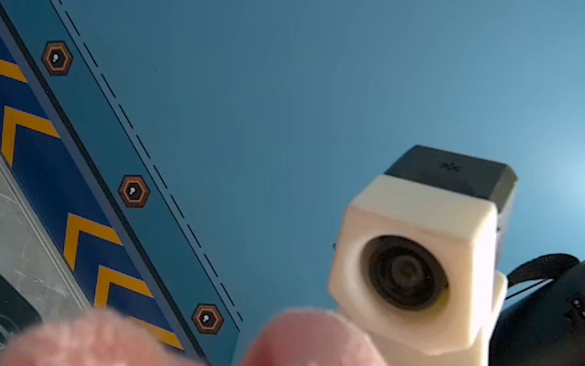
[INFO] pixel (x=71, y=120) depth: 681mm
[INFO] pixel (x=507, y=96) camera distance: 609mm
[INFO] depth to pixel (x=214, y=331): 703mm
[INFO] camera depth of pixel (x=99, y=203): 696mm
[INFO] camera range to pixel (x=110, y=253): 705mm
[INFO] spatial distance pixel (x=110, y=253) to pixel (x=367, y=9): 462mm
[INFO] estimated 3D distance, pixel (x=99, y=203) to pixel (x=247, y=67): 277mm
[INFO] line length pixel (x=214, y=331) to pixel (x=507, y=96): 473mm
